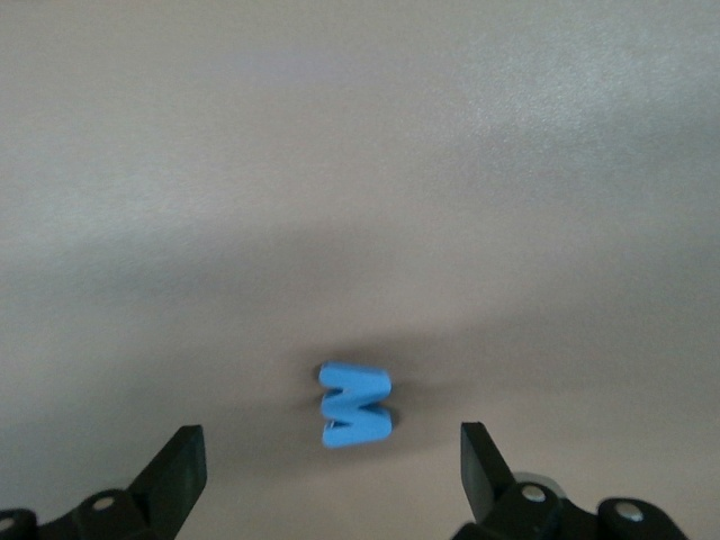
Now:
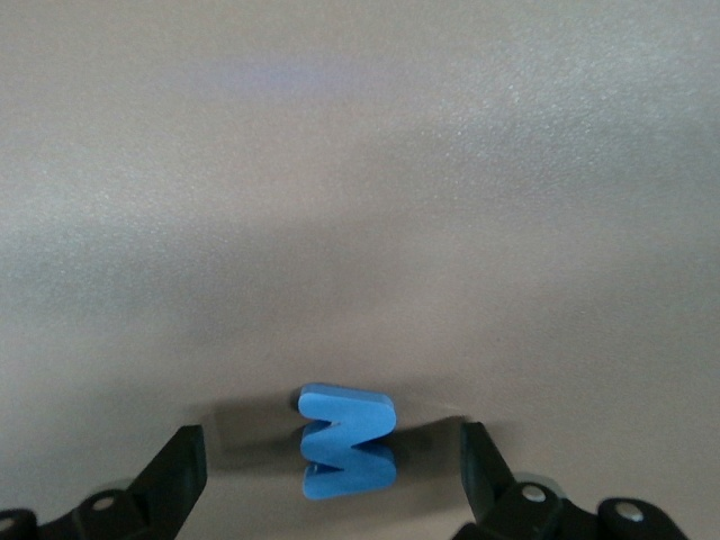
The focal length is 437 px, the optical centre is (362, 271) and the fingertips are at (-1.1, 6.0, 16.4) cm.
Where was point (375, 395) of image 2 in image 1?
[376, 370]
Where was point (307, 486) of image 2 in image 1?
[326, 438]
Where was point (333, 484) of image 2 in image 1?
[346, 436]
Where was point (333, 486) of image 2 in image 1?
[346, 437]
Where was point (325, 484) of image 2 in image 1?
[340, 436]
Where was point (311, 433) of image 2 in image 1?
[328, 398]
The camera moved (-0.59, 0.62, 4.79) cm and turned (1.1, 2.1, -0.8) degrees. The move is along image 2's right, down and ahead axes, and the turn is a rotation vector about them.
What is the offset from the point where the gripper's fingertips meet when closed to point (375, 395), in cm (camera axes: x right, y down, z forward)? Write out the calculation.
Match in image 1: (376, 370)
Lens distortion: small
Corrected for the turn = (376, 370) rotated by (-1.1, -2.1, 0.8) degrees = (359, 379)
Shift in x = 359 - 375 = -16 px
Pixels from centre = 359 - 362 = -3 px
Depth = (focal length · move right - pixels from centre · move ahead) / shift = (437 · (-0.59) - (-3) · 4.79) / (-16) = (-257.83 - (-14.37)) / (-16) = -243.46 / (-16) = 15.2 cm
Right of the camera = (x - centre x) · depth / focal length = (375 - 362) · 15.2 / 437 = 0.5 cm
Down from the camera = (y - centre y) · depth / focal length = (395 - 271) · 15.2 / 437 = 4.3 cm
From the fingertips = (right, down, depth) - fingertips = (0.5, 4.3, 15.2) - (-1.1, 6.0, 16.4) = (1.6, -1.7, -1.2) cm
Between the fingers? maybe
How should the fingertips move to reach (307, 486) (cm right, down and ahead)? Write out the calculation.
Match in image 1: (326, 438)
Lens distortion: small
Corrected for the turn = (326, 438) rotated by (-1.1, -2.1, 0.8) degrees = (307, 448)
Shift in y = 448 - 486 = -38 px
Pixels from centre = 448 - 271 = 177 px
Depth = (focal length · move down - pixels from centre · move ahead) / shift = (437 · 0.62 - 177 · 4.79) / (-38) = (270.94 - 847.83) / (-38) = -576.89 / (-38) = 15.2 cm
Right of the camera = (x - centre x) · depth / focal length = (307 - 362) · 15.2 / 437 = -1.9 cm
Down from the camera = (y - centre y) · depth / focal length = (486 - 271) · 15.2 / 437 = 7.5 cm
From the fingertips = (right, down, depth) - fingertips = (-1.9, 7.5, 15.2) - (-1.1, 6.0, 16.4) = (-0.8, 1.5, -1.2) cm
Between the fingers? maybe
